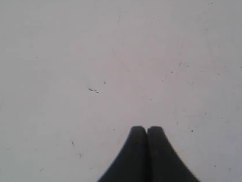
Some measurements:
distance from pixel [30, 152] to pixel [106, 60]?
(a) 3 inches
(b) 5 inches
b
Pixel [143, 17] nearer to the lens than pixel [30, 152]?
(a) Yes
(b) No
b
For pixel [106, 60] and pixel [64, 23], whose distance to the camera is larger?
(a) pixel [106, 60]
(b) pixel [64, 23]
b
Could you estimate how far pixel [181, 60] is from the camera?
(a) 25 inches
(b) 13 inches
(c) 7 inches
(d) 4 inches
b
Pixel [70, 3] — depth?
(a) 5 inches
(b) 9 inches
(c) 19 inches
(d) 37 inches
c
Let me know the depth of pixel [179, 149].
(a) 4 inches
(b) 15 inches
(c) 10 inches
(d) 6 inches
c
